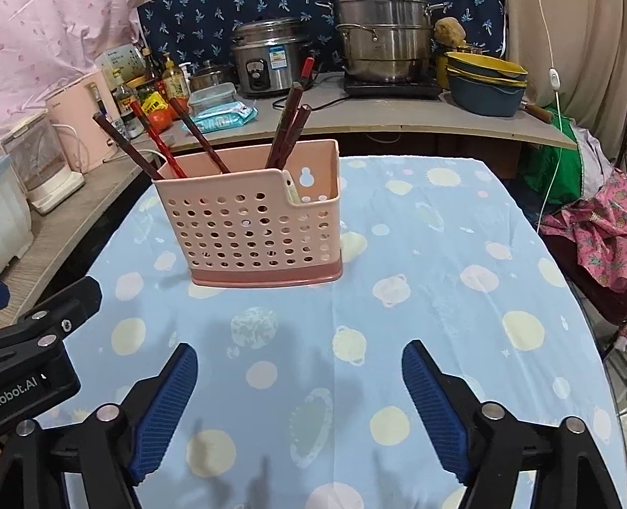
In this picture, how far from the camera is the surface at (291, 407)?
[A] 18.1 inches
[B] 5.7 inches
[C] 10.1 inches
C
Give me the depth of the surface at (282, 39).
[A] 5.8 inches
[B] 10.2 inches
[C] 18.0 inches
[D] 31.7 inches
D
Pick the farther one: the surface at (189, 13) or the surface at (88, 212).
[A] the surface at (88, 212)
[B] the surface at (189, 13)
B
